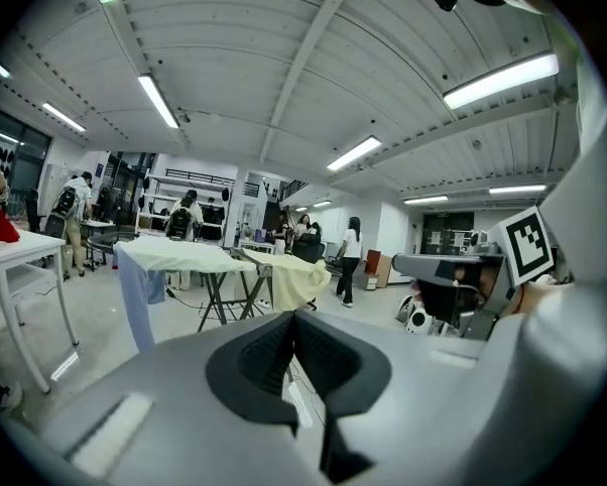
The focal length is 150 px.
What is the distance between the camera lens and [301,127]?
2179 millimetres

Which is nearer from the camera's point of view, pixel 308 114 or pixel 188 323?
pixel 188 323

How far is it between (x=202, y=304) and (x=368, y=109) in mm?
3376

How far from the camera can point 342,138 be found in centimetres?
233.3

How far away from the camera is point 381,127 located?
1834 millimetres

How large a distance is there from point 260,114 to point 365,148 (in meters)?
1.715

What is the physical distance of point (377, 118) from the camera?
1677 mm

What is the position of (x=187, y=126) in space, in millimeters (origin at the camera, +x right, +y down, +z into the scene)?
(-2297, -2335, 2053)

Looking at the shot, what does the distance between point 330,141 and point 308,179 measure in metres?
1.626

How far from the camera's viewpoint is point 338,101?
152.0cm

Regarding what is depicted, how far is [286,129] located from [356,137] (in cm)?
121.9

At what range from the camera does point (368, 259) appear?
411.4 cm

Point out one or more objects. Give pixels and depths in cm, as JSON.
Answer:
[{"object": "white cloth", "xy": [181, 254], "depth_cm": 41.4}]

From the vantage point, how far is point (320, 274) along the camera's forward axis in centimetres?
84.8

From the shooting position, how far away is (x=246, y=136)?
8.325 ft

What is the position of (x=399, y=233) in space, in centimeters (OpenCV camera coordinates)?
(301.7, -27.9, 436.3)

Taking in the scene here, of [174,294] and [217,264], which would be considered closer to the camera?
[217,264]

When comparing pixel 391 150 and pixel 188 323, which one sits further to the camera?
pixel 391 150
